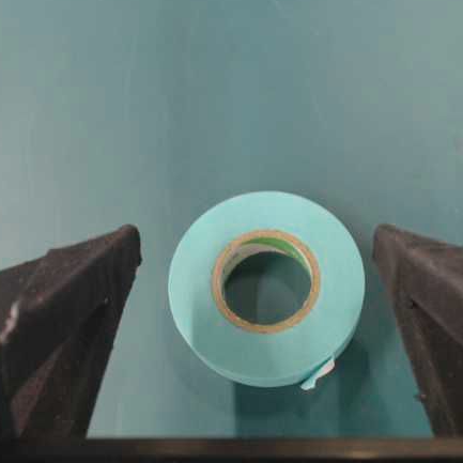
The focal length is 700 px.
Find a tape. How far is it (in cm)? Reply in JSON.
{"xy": [290, 351], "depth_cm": 17.9}
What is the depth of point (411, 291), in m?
0.130
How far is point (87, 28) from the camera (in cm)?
24.6
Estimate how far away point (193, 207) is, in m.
0.212
